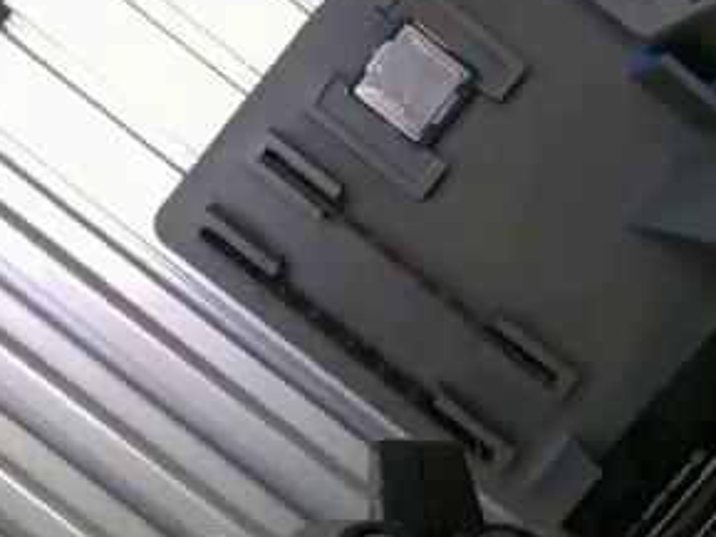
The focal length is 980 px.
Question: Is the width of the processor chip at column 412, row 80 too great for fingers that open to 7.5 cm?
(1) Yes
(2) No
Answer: 2

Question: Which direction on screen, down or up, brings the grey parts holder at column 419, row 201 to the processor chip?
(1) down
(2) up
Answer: 2

